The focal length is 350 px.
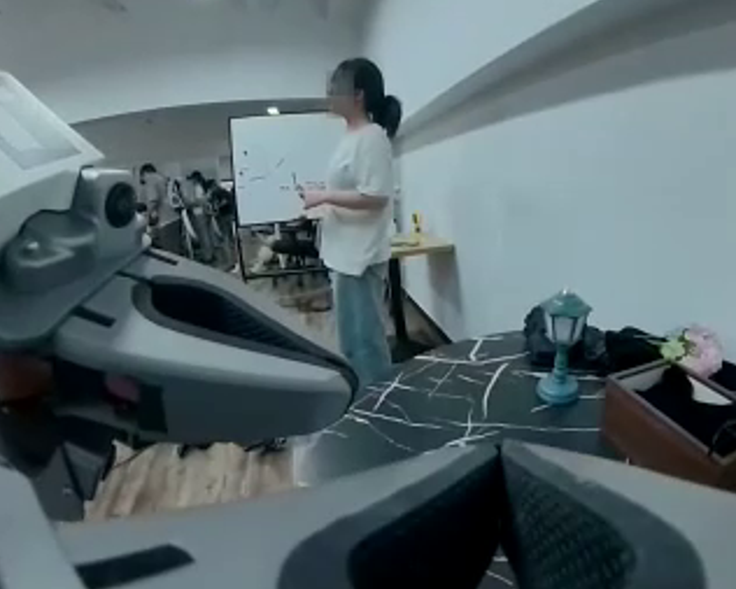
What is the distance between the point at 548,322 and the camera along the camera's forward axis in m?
0.476

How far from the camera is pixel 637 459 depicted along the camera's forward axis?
329 mm

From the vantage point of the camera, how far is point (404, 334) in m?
2.354

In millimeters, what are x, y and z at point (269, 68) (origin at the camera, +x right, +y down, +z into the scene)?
(-1197, -2336, 3534)

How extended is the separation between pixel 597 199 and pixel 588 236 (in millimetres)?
112

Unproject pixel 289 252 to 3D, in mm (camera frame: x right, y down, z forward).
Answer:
(-794, -414, 3723)

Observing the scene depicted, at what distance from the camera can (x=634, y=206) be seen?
639mm

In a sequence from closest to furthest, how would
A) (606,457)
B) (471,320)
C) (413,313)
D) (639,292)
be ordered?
(606,457)
(639,292)
(471,320)
(413,313)

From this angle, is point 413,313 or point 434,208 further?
point 413,313

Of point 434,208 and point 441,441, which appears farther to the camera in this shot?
point 434,208

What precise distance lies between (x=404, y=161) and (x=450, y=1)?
151.0cm

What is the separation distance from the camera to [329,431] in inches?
21.58

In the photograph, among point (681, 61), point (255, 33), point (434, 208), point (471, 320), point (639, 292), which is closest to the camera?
point (681, 61)

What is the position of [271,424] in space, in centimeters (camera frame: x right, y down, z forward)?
(-3.1, 4.0, 11.3)

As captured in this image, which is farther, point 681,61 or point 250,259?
point 250,259

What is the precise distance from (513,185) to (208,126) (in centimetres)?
380.5

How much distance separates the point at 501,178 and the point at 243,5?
386.0cm

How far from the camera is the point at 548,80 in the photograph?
2.875 feet

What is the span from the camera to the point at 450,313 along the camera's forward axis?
205.1 cm

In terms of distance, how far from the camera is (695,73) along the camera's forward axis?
40.7 cm

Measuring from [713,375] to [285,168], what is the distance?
2.991 meters

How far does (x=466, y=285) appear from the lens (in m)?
1.748

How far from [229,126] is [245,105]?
3.882 ft
